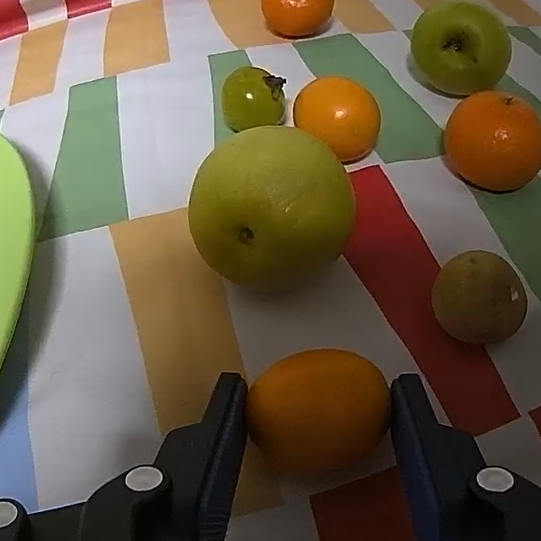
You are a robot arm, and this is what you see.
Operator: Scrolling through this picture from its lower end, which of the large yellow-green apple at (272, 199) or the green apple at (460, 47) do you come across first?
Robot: the large yellow-green apple
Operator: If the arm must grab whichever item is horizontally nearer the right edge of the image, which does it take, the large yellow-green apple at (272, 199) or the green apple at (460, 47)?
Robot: the green apple
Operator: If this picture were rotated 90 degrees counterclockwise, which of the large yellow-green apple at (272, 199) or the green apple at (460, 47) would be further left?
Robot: the green apple
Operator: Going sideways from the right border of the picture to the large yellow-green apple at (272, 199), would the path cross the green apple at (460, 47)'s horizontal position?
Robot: yes
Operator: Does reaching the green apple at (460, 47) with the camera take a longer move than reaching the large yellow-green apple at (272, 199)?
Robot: yes
